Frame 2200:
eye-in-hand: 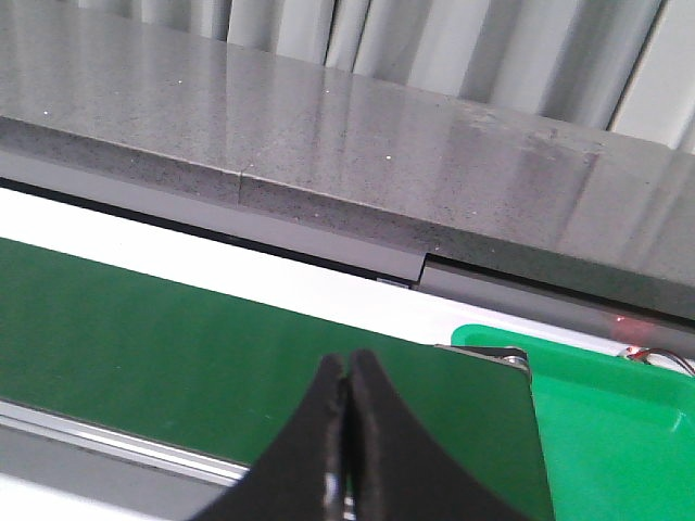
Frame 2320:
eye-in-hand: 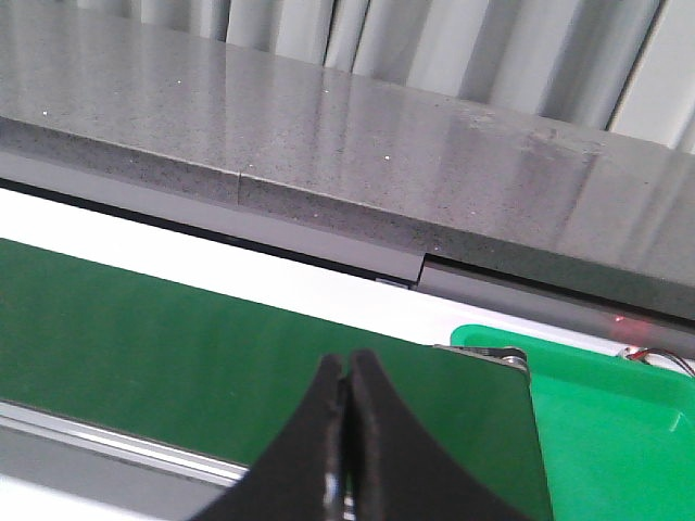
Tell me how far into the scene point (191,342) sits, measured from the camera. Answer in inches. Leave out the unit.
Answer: 15.2
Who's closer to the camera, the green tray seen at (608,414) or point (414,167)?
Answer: green tray seen at (608,414)
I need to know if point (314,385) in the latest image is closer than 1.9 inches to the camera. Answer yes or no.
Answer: No
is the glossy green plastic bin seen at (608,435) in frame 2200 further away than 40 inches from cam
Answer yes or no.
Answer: No
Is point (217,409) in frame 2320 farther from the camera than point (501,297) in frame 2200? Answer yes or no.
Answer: No
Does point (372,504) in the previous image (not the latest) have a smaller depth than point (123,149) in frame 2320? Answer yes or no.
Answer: Yes
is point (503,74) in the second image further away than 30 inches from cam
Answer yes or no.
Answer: Yes
